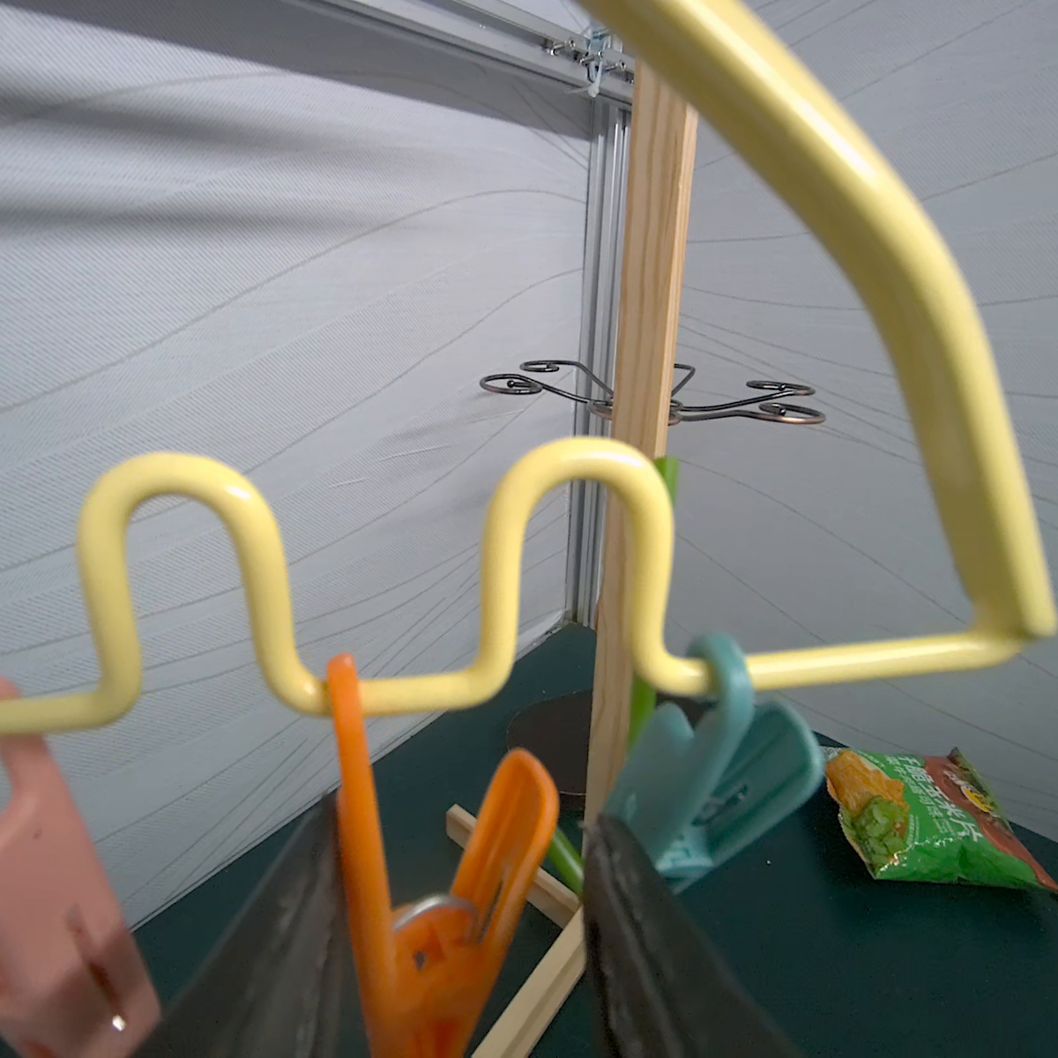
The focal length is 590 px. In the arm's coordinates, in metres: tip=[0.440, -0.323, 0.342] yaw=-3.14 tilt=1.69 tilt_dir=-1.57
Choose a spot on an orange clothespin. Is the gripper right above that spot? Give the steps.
Orange clothespin: at (435, 918)
Spot straight below the gripper: (470, 907)
Offset right in the picture ≈ -0.006 m
Offset up in the picture ≈ -0.001 m
Picture right, in the arm's axes = (cos(yaw), sin(yaw)) = (cos(-3.14), sin(-3.14)) = (-1.000, -0.002)
Picture up, in the arm's axes = (-sin(yaw), cos(yaw)) = (0.002, -1.000)
Move = offset right × picture right + offset up × picture up = -0.006 × (-1.000, -0.002) + (-0.001) × (0.002, -1.000) = (0.006, 0.001) m
Target = tip + move = (0.440, -0.323) + (0.006, 0.001) = (0.446, -0.322) m
Distance to move = √(0.006² + 0.001²) = 0.006 m
Lined up (within 0.02 m)? 0.006 < 0.02, so yes
